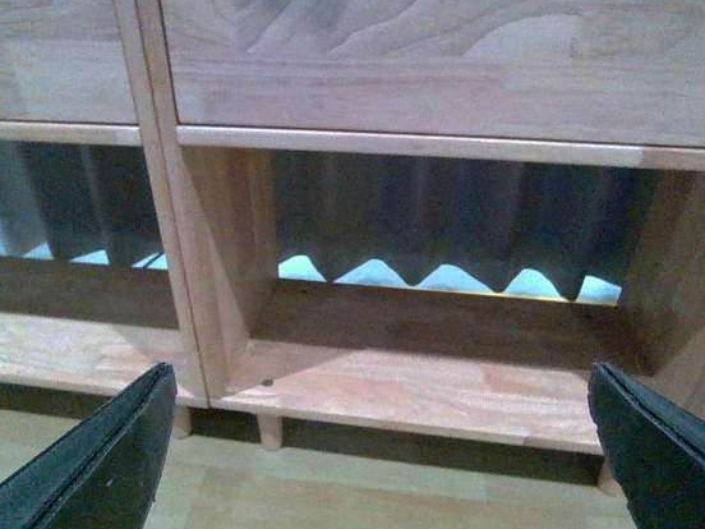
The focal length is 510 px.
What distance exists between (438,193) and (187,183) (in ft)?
1.451

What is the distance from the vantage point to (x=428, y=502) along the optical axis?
678mm

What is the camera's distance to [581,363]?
73.3 centimetres

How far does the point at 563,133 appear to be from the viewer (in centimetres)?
40.8

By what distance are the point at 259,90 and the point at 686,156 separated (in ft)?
1.121

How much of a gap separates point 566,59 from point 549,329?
1.689 ft

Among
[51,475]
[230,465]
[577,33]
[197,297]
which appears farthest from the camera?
[230,465]

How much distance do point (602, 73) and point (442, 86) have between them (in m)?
0.117

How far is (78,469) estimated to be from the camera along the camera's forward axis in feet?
0.226

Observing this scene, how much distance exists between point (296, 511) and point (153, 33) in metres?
0.580

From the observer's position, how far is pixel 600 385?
9.9 cm

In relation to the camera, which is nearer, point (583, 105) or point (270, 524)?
point (583, 105)

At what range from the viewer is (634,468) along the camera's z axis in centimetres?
8.8

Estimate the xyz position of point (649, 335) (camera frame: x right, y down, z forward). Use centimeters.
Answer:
(40.6, 9.7, 70.2)

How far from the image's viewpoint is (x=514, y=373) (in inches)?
28.13

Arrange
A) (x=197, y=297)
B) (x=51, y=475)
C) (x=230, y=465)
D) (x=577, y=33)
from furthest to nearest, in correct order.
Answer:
(x=230, y=465), (x=197, y=297), (x=577, y=33), (x=51, y=475)

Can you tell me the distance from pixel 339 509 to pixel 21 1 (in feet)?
2.142

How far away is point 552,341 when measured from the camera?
77.5 cm

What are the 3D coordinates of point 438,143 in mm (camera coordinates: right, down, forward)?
(70, -98, 417)

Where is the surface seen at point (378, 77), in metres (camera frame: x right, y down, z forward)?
(0.020, -0.147, 0.402)

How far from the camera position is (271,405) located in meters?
0.653

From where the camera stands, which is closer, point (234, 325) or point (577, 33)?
point (577, 33)

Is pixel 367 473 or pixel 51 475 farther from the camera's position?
pixel 367 473
